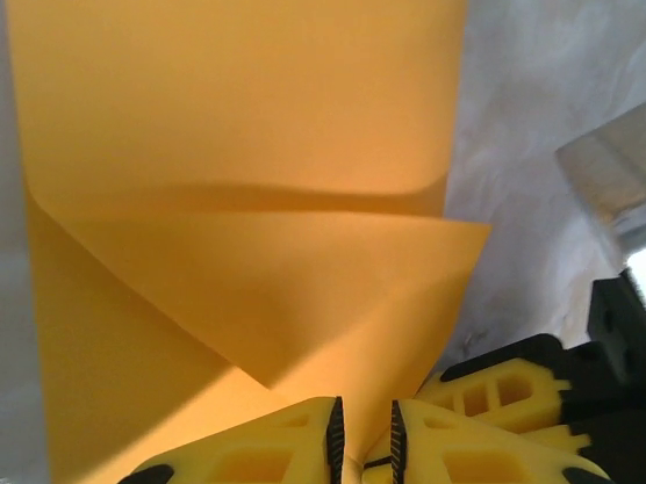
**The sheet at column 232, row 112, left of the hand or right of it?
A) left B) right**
A

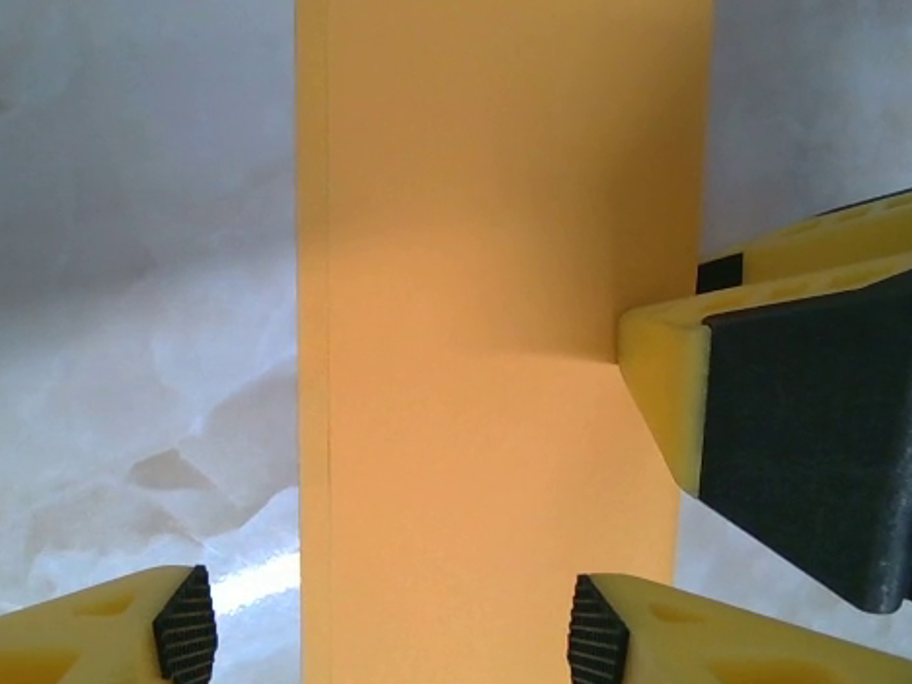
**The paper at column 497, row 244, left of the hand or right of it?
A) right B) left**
A

